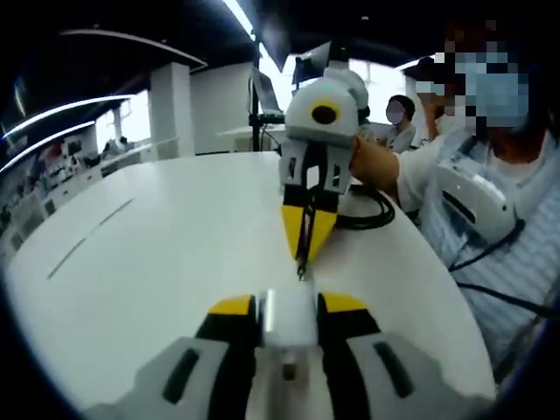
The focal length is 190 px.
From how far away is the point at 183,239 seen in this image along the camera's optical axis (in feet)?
0.71

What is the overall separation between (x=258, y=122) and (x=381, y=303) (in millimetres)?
945

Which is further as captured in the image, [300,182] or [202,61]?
[202,61]

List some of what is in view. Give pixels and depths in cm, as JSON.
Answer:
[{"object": "rigid white charger adapter", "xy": [290, 317], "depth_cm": 9.0}]

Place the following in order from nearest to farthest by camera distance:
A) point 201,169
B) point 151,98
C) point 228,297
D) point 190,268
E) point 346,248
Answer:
point 228,297
point 190,268
point 346,248
point 201,169
point 151,98

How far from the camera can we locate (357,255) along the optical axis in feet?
0.62

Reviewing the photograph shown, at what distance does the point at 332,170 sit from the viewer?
0.606 feet

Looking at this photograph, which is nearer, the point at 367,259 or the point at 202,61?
the point at 367,259

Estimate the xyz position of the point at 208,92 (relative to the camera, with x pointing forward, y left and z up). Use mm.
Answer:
(3831, 1986, 3069)

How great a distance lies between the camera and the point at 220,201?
0.32 metres

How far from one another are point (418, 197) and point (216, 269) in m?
0.39

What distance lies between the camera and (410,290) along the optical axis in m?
0.14

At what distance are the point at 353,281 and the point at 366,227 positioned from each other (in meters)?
0.10

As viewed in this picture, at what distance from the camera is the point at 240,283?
0.521 ft

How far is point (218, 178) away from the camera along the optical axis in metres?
0.43

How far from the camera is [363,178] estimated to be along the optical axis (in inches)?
13.49

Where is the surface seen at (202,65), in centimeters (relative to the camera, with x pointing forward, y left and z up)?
(348.5, 222.2, 391.1)

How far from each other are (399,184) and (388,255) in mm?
237
